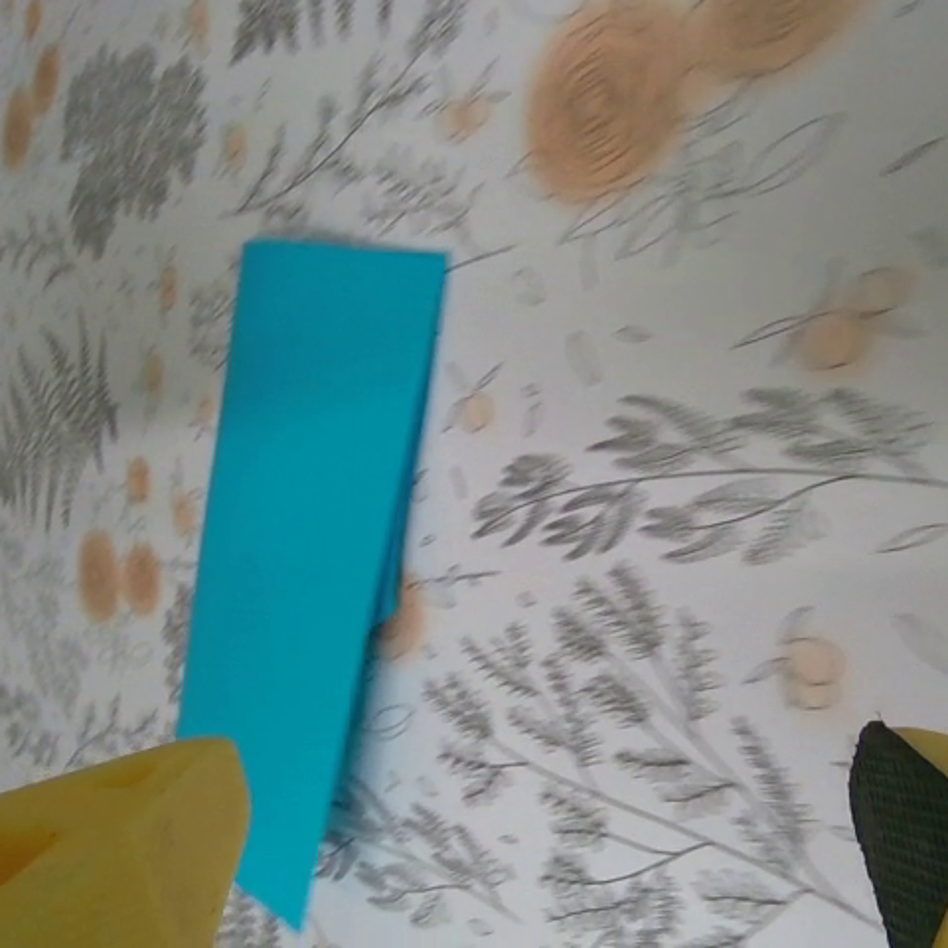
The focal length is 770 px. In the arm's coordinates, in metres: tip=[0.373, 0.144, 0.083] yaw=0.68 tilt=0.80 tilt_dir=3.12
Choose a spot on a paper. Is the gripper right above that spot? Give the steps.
Paper: pixel (313, 555)
Where the gripper would land: (778, 667)
Error right in the picture ~ -0.138 m
Error up in the picture ~ 0.018 m
Picture right, in the arm's axes = (cos(yaw), sin(yaw)) = (cos(0.68), sin(0.68)) = (0.778, 0.629)
Picture up, in the arm's axes = (-sin(yaw), cos(yaw)) = (-0.629, 0.778)
Move = error right * picture right + error up * picture up = -0.138 * (0.778, 0.629) + 0.018 * (-0.629, 0.778) = (-0.119, -0.073) m
New position = tip + move = (0.373, 0.144) + (-0.119, -0.073) = (0.254, 0.071) m
Distance to move = sqrt((-0.119)**2 + (-0.073)**2) = 0.140 m
Lined up (within 0.02 m)? 0.140 >= 0.02, so no
